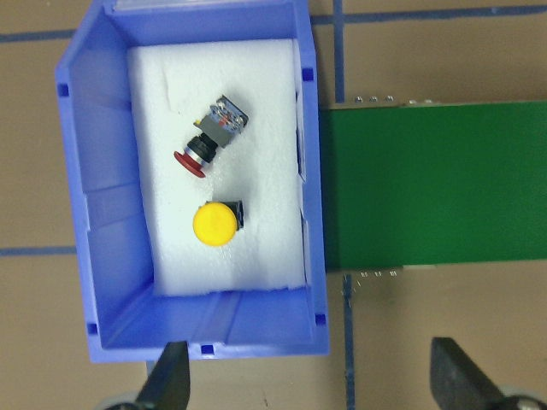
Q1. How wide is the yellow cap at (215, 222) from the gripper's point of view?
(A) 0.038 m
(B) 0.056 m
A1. A

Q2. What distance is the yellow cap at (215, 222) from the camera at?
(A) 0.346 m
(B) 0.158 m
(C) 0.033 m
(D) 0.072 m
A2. A

